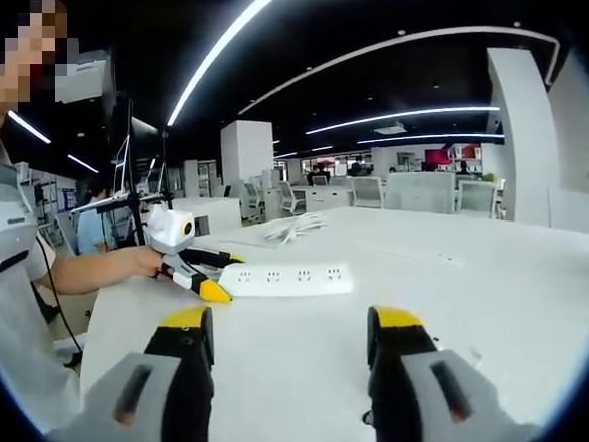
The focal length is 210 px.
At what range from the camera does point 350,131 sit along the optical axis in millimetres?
4902

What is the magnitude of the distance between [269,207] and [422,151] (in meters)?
4.11

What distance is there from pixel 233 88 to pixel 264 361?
4.21 metres

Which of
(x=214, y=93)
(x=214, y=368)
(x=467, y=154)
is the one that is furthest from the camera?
(x=467, y=154)

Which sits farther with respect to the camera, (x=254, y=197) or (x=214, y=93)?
(x=254, y=197)

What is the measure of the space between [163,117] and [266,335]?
5223 mm

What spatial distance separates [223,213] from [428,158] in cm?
502.6

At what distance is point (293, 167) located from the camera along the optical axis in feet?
18.13

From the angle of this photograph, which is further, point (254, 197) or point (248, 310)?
point (254, 197)

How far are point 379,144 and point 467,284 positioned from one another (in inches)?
211.88

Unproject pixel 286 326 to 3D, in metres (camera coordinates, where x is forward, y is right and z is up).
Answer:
(0.236, -0.009, -0.129)

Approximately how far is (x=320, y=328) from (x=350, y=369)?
0.241 ft

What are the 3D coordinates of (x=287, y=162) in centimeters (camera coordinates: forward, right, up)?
(551.1, -17.2, 155.5)

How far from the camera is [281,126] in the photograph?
17.546 ft

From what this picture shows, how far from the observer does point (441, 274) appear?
0.31 m

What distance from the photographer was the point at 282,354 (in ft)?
0.62

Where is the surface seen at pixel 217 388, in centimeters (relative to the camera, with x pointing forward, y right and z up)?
(13.7, -6.9, -15.3)

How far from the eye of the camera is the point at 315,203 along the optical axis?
124.38 inches

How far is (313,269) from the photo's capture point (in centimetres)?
32.6

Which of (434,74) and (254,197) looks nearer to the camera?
(434,74)

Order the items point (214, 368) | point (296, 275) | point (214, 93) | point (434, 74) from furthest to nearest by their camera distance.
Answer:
point (214, 93) → point (434, 74) → point (296, 275) → point (214, 368)

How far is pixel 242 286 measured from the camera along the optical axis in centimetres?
30.7

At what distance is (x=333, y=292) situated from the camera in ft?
0.98
